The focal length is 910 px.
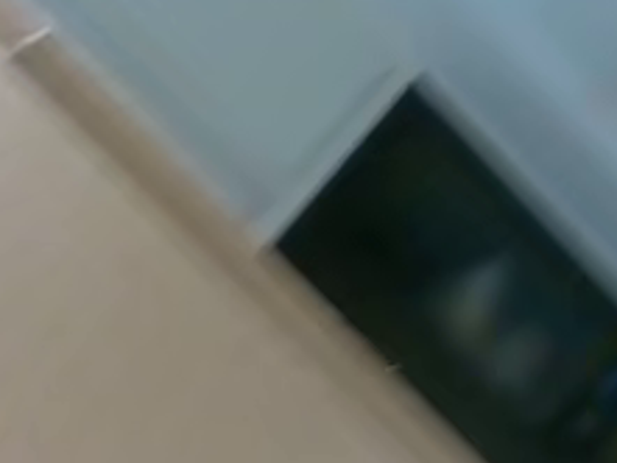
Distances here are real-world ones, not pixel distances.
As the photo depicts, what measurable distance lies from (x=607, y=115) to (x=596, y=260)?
62.6 cm

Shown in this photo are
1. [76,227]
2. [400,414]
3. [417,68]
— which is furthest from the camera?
[417,68]

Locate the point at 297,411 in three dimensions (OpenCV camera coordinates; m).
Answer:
(-0.006, 0.121, 0.612)

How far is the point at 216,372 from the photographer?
1.947 feet

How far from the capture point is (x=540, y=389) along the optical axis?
2.85 meters

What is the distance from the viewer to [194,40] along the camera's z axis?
8.351ft

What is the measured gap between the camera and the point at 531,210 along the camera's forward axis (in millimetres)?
2919

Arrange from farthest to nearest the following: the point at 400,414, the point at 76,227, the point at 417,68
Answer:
the point at 417,68, the point at 400,414, the point at 76,227

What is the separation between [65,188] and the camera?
1.884 feet

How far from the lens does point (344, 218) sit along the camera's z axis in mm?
2770

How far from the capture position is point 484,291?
9.340ft

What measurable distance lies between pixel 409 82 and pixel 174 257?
229.4 centimetres

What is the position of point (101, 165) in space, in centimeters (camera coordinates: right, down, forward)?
(-12.7, -4.1, 58.9)

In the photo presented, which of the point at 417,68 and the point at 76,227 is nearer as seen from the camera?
the point at 76,227

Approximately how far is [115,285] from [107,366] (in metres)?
0.05

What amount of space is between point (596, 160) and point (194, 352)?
7.220ft

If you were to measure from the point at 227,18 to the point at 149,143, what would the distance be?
2.05 meters

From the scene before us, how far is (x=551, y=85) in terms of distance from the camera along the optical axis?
2.49 meters

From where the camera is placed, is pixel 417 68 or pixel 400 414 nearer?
pixel 400 414

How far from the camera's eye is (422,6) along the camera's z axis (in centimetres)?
262.7

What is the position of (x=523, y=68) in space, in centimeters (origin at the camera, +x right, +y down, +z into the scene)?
(61.0, -46.1, 252.1)

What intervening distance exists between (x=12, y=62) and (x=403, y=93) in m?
2.36
